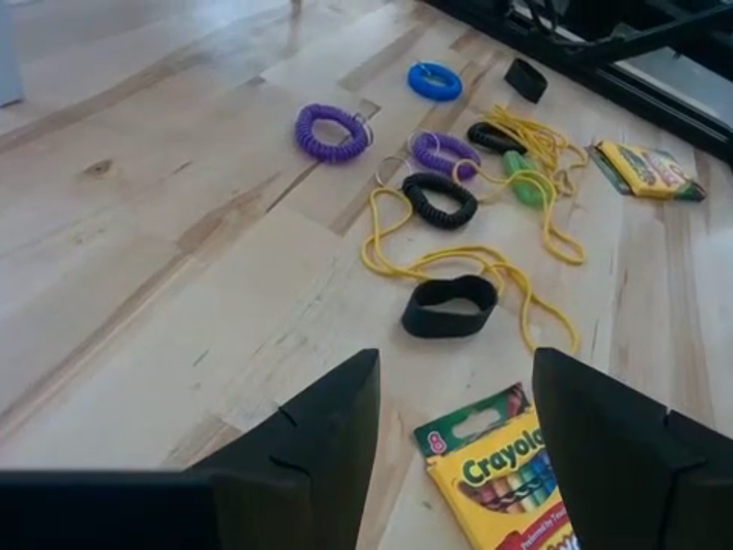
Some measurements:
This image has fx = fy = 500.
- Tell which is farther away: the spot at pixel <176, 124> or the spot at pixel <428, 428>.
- The spot at pixel <176, 124> is the more distant one.
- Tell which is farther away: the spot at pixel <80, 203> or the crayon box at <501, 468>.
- The spot at pixel <80, 203> is the more distant one.
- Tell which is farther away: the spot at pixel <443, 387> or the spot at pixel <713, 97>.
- The spot at pixel <713, 97> is the more distant one.
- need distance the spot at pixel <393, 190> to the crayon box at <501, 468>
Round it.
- My estimate is 19 cm.
